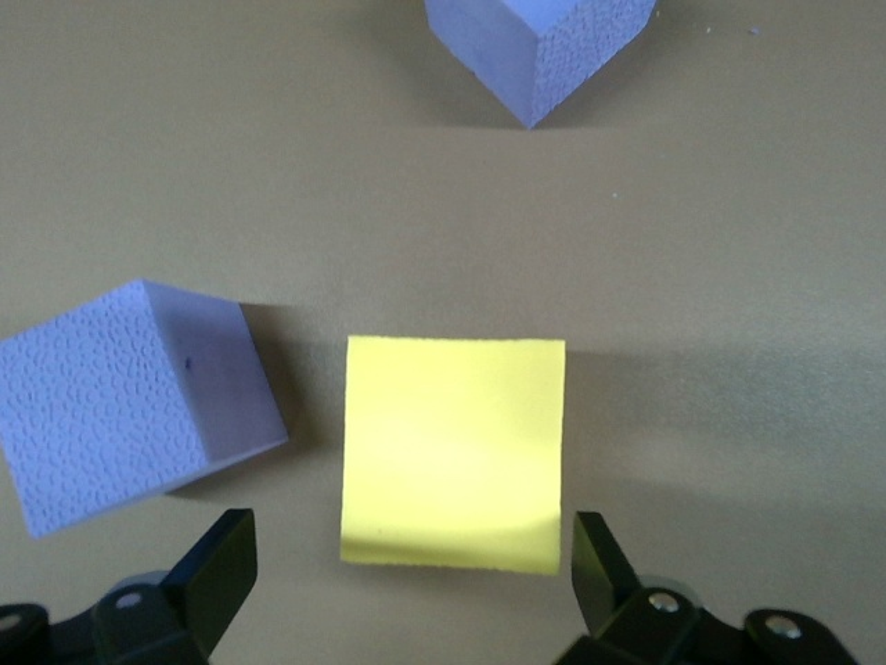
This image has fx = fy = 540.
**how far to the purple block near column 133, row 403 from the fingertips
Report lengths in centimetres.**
9.3 centimetres.

